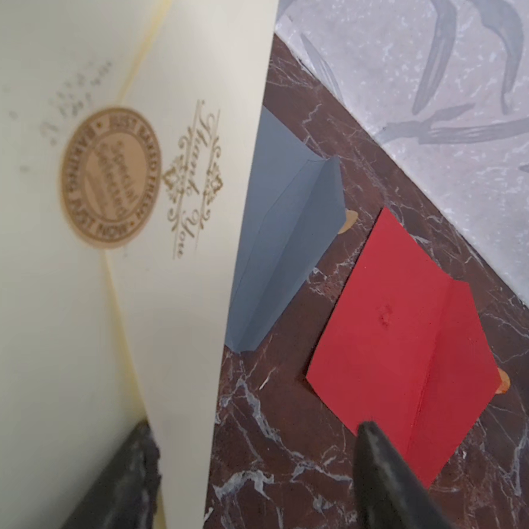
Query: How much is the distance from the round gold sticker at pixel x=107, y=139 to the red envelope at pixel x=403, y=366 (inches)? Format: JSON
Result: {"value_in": 14.4}
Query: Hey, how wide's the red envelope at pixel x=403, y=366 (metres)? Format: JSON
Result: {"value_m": 0.150}
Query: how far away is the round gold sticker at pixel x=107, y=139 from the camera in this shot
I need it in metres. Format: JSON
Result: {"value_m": 0.069}
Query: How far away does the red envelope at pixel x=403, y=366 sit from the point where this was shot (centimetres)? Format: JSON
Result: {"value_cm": 36.3}
